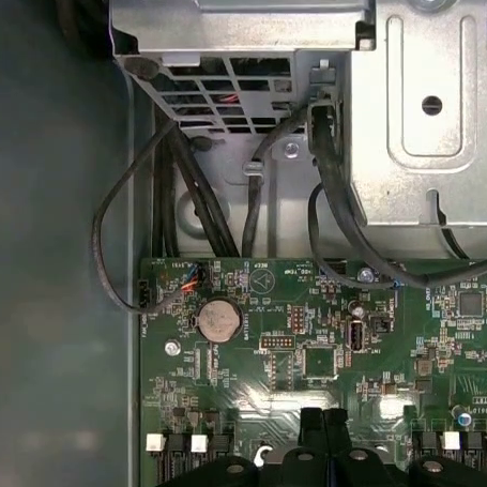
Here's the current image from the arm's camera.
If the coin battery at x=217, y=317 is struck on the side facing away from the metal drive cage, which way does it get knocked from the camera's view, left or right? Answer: right
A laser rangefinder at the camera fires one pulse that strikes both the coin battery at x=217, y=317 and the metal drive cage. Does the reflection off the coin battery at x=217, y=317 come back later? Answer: yes
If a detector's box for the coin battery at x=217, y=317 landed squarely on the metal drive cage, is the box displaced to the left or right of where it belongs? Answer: right
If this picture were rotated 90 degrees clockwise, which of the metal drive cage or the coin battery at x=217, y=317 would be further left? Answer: the coin battery
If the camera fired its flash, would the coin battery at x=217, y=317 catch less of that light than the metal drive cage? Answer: yes
